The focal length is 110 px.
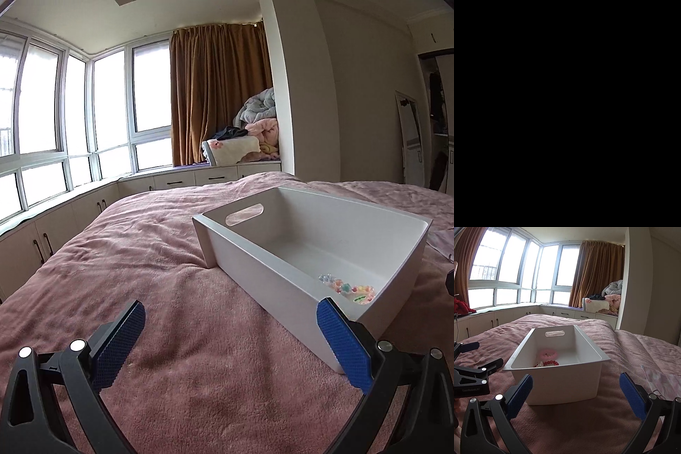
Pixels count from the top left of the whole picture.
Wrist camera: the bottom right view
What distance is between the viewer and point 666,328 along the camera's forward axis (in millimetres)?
1176

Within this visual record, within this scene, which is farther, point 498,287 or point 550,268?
point 550,268

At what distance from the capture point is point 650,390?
20.6 cm

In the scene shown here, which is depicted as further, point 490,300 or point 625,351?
point 490,300

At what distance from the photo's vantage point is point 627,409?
6.24 inches

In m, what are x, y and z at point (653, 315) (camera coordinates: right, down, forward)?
(1.284, -0.394, 1.204)

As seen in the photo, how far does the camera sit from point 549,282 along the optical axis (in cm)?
240.5

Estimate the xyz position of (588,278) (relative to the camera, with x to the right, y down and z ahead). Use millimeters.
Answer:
(406, -1296, 1944)

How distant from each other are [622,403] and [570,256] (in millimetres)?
2847

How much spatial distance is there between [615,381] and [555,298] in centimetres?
257.2

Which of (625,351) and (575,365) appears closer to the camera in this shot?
(575,365)

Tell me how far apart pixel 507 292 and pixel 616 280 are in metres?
2.285

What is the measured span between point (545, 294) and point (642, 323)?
2.271m

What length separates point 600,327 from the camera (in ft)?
2.100

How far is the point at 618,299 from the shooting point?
1.557 m

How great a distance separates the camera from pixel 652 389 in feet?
0.673

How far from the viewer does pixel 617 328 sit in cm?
154.9

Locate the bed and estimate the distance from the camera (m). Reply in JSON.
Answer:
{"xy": [570, 424], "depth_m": 0.148}
